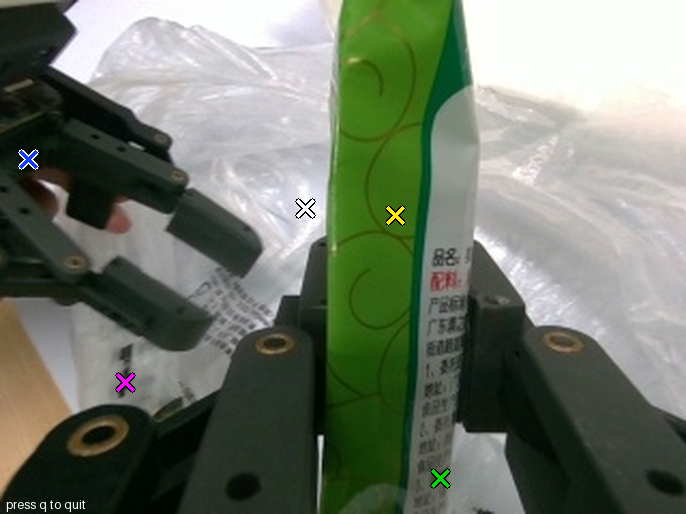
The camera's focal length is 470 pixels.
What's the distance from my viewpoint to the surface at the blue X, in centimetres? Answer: 18.4 centimetres
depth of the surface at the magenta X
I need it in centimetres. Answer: 21.0 centimetres
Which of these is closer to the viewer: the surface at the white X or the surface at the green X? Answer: The surface at the green X
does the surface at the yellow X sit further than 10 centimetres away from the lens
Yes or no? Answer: No
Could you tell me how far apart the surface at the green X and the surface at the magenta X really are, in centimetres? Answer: 17.1 centimetres
